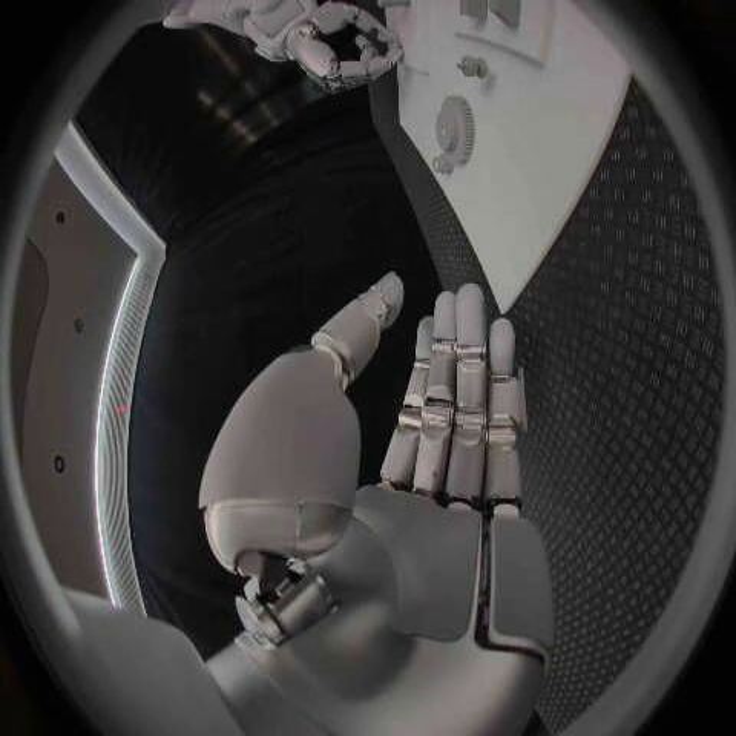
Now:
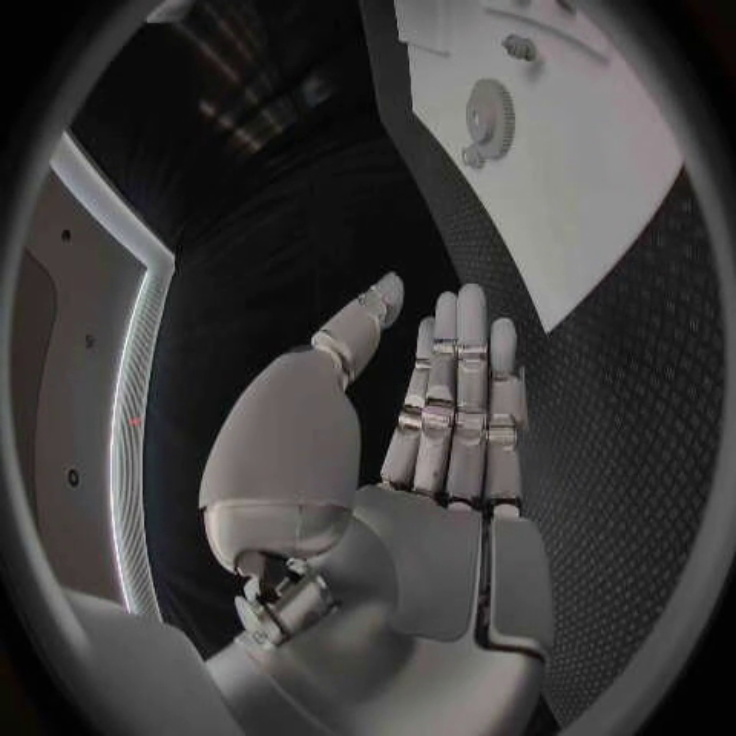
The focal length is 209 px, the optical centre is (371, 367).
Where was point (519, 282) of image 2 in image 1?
[480, 273]
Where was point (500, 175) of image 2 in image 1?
[464, 180]
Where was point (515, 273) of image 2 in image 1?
[477, 266]
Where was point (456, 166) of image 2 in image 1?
[430, 171]
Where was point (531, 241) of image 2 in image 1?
[488, 236]
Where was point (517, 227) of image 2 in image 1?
[478, 225]
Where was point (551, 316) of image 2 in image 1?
[505, 301]
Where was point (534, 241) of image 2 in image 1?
[490, 236]
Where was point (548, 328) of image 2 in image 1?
[503, 312]
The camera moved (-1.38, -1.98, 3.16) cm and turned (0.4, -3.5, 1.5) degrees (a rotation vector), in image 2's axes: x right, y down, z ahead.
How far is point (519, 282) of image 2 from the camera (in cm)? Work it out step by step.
Same point in image 1: (480, 273)
Lens distortion: too large to triangulate
Depth ≈ 17.7 cm
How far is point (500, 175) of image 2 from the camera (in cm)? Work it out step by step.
Same point in image 1: (464, 180)
Lens distortion: too large to triangulate
Depth ≈ 14.6 cm
